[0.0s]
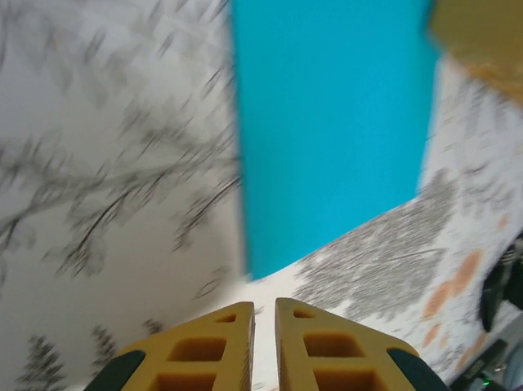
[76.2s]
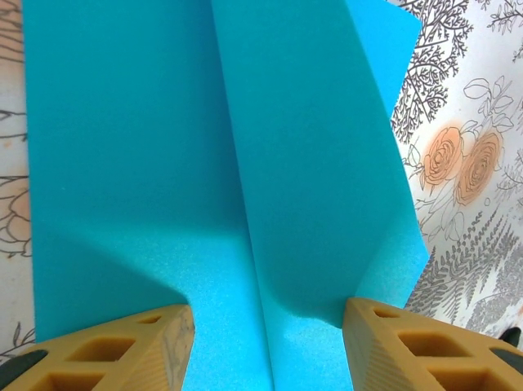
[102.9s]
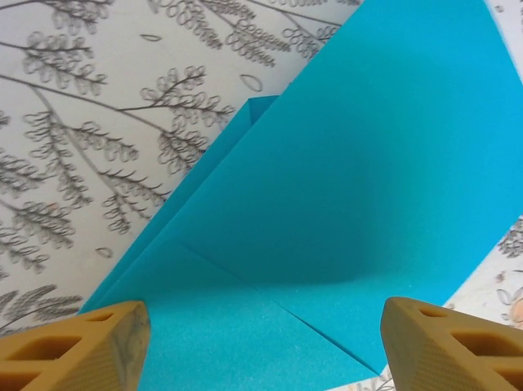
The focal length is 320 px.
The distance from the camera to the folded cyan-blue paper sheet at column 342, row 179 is 0.10 m.
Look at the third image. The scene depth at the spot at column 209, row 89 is 0.09 m.
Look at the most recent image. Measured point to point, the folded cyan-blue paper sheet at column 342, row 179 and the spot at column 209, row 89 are 0.05 m apart.
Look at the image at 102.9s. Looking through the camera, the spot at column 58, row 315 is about 0.09 m away.
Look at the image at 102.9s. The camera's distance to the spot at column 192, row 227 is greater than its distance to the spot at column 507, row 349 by 0.03 m.
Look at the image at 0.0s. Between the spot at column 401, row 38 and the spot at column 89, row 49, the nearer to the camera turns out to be the spot at column 89, row 49.
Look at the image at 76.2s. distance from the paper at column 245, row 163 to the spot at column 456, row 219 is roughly 0.14 m
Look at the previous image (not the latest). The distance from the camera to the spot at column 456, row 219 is 0.17 m.
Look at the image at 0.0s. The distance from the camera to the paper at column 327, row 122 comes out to 0.10 m.
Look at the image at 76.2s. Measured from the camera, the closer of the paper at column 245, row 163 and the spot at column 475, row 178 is the paper at column 245, row 163.
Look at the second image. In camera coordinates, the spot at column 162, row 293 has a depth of 0.08 m.
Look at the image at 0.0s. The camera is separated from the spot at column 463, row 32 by 0.10 m.
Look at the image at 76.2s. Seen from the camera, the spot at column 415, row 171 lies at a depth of 0.13 m.
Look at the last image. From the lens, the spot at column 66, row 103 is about 0.08 m away.
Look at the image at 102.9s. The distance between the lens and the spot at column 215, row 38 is 0.09 m.
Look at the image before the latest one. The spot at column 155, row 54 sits 0.06 m from the camera.
